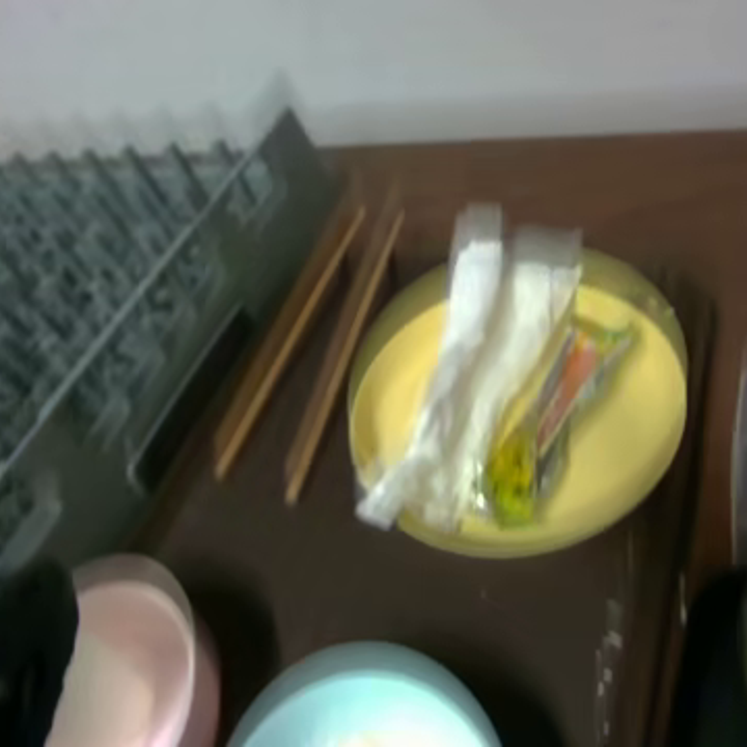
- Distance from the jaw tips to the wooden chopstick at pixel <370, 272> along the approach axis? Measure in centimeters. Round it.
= 42
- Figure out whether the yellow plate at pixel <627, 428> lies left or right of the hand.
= right
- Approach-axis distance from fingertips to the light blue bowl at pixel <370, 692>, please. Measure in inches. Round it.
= 5
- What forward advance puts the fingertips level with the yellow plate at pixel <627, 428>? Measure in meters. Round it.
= 0.24
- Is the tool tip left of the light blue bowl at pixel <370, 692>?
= no
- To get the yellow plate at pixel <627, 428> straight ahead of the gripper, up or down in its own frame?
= down
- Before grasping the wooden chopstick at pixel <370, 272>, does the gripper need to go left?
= yes
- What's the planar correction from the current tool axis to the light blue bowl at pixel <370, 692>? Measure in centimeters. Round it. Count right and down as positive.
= [-1, 16]
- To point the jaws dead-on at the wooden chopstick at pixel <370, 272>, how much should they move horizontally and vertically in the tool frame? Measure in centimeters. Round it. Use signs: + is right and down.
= [-2, 7]
